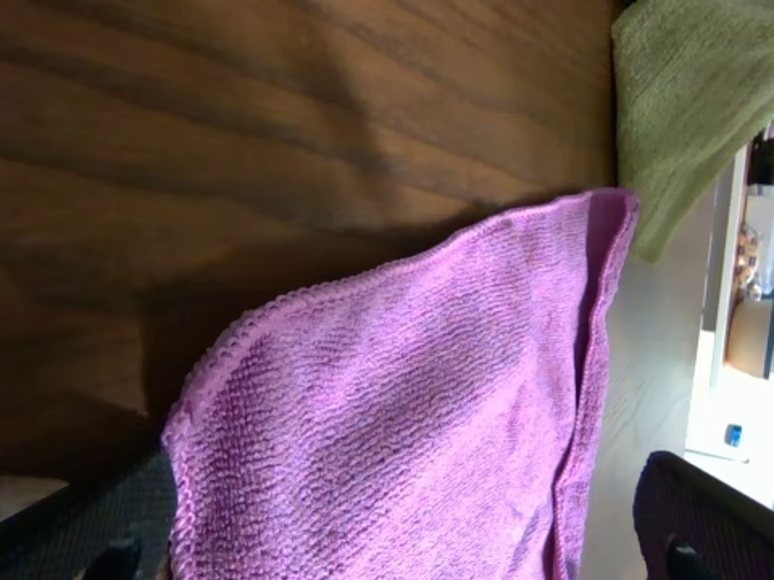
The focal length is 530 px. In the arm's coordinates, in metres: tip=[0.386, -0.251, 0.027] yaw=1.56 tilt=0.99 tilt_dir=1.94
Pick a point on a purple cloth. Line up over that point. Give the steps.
Purple cloth: pixel (382, 434)
Spot straight below the gripper: (277, 434)
Error right in the picture ≈ 0.035 m
Error up in the picture ≈ -0.012 m
Picture right, in the arm's axes = (cos(yaw), sin(yaw)) = (cos(1.56), sin(1.56)) = (0.011, 1.000)
Picture up, in the arm's axes = (-sin(yaw), cos(yaw)) = (-1.000, 0.011)
Move = error right × picture right + error up × picture up = 0.035 × (0.011, 1.000) + (-0.012) × (-1.000, 0.011) = (0.012, 0.035) m
Target = tip + move = (0.386, -0.251) + (0.012, 0.035) = (0.398, -0.216) m
Distance to move = √(0.012² + 0.035²) = 0.037 m
Lined up before moving (within 0.02 m)? 0.037 ≥ 0.02, so no
